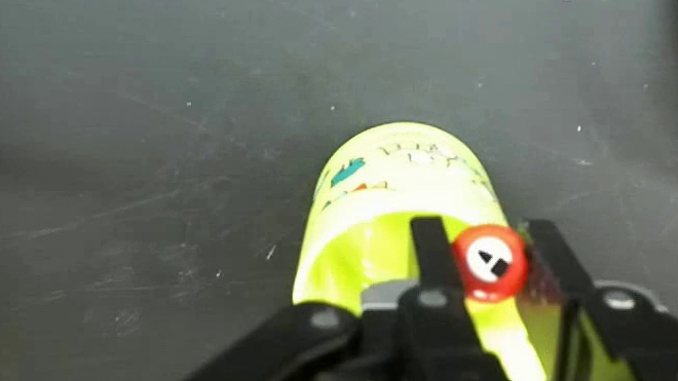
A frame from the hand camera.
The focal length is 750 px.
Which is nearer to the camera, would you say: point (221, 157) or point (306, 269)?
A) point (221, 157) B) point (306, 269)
B

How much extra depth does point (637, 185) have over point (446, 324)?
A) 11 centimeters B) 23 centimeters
B

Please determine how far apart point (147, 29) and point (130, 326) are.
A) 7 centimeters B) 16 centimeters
B

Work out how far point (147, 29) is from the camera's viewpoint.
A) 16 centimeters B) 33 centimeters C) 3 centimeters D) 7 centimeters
B

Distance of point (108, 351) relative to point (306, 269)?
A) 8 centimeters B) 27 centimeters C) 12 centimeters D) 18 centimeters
D

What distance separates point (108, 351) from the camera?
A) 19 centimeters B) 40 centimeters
B

